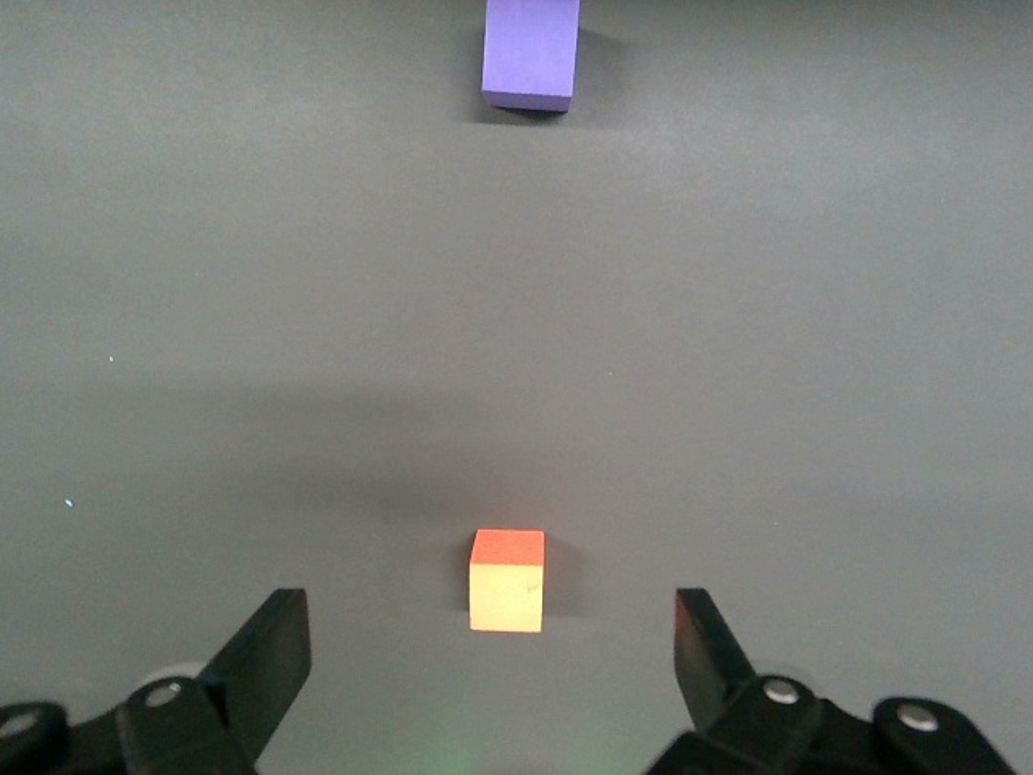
Q: Determine whether the orange block @ column 507, row 561 is narrower than 0.038 m. Format: JSON
A: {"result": false}
Q: Find the depth of the purple block @ column 528, row 33. I need it in m. Format: JSON
A: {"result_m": 0.407}
